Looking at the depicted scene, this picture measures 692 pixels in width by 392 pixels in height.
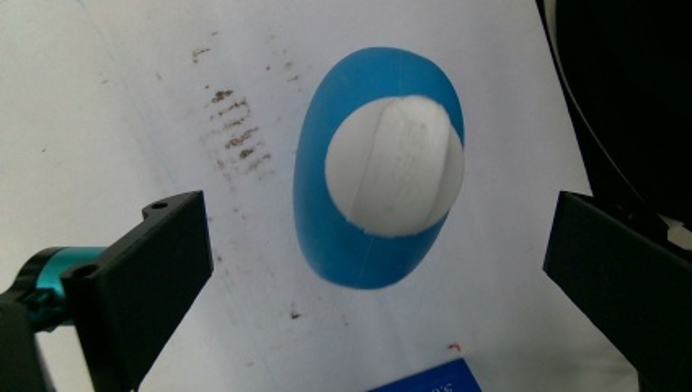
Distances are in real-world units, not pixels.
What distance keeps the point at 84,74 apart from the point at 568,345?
1.446ft

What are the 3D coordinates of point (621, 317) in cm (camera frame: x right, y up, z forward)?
(5.9, -2.6, 7.5)

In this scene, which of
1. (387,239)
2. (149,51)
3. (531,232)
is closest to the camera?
(387,239)

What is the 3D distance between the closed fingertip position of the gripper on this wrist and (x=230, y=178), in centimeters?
18.5

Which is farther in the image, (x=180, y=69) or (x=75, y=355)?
(x=75, y=355)

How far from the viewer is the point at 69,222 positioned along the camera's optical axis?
0.890 feet

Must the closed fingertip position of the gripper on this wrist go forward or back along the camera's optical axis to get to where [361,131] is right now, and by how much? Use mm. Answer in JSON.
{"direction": "back", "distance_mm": 28}

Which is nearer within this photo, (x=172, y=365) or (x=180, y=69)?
(x=180, y=69)

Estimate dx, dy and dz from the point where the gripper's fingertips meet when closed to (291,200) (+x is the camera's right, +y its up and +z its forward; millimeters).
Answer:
(-52, 4, 160)

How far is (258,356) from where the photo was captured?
293mm

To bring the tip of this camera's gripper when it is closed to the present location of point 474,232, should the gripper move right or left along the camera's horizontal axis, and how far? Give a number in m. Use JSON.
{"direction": "right", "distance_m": 0.093}

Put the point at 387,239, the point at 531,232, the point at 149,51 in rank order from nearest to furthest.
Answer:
the point at 387,239 < the point at 149,51 < the point at 531,232

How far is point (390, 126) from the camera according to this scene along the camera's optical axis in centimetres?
8.3

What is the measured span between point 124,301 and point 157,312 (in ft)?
0.04

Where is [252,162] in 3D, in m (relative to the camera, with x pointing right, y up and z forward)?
(-0.071, 0.026, 0.268)

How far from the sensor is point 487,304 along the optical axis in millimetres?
292

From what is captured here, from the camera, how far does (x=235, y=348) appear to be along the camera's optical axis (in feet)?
0.96

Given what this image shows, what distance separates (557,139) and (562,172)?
2.6cm

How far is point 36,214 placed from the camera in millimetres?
270

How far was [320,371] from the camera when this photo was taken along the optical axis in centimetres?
29.7

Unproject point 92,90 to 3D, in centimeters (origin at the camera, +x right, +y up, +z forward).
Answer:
(-18.7, 7.8, 25.8)

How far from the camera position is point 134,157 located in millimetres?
265

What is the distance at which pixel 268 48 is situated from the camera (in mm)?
256

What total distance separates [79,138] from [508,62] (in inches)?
12.80

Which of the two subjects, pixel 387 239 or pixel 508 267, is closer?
pixel 387 239
